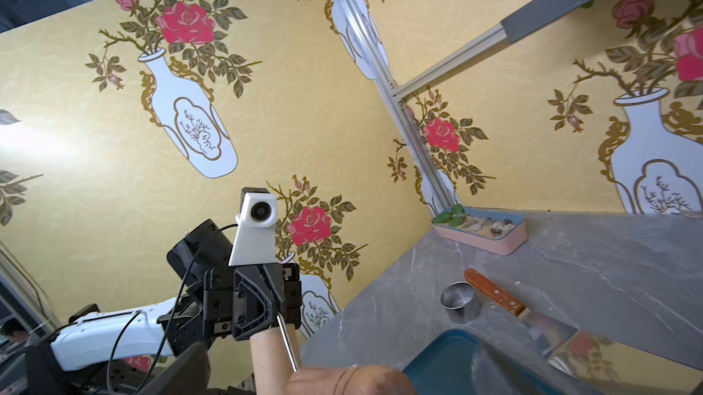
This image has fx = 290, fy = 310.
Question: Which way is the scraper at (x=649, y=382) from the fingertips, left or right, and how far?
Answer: Right by 13.9 inches.

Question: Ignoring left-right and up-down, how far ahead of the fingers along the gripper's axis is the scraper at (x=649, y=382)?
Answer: 5.6 inches.

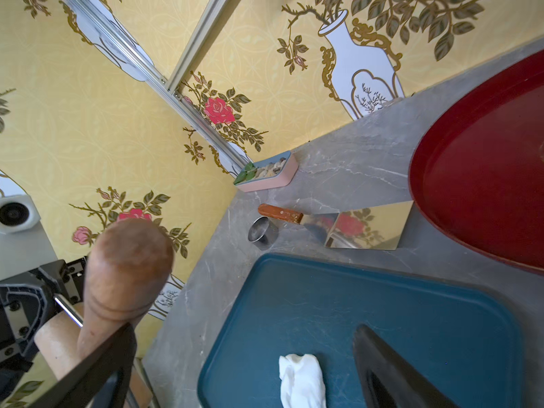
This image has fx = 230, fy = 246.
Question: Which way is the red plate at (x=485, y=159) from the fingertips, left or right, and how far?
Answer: Right by 12.1 inches.

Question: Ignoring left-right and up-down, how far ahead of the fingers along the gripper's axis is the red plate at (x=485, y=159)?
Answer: 8.8 inches.

